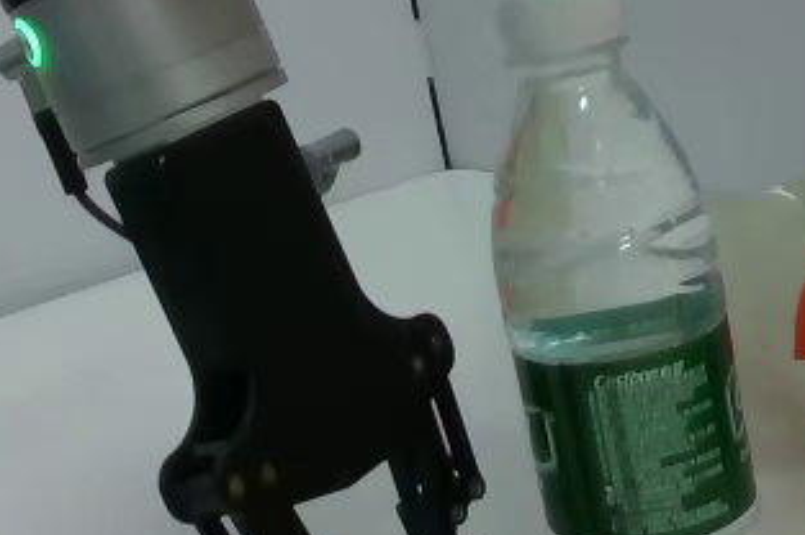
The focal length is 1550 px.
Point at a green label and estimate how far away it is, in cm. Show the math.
Pixel: (639, 443)
Opposite edges: (536, 462), (744, 425)
Apparent size = √((744 − 536)² + (462 − 425)²) = 211 px
True size ≈ 5.7 cm
Distance from the camera = focal length × true size ÷ apparent size = 1550 × 5.7 ÷ 211 = 41.9 cm
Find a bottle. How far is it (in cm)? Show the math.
Pixel: (605, 250)
Opposite edges: (508, 327), (720, 285)
Apparent size = √((720 − 508)² + (327 − 285)²) = 216 px
True size ≈ 5.8 cm
Distance from the camera = focal length × true size ÷ apparent size = 1550 × 5.8 ÷ 216 = 41.6 cm
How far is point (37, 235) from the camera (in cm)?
94.4
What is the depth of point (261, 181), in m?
0.367
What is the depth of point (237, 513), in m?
0.372
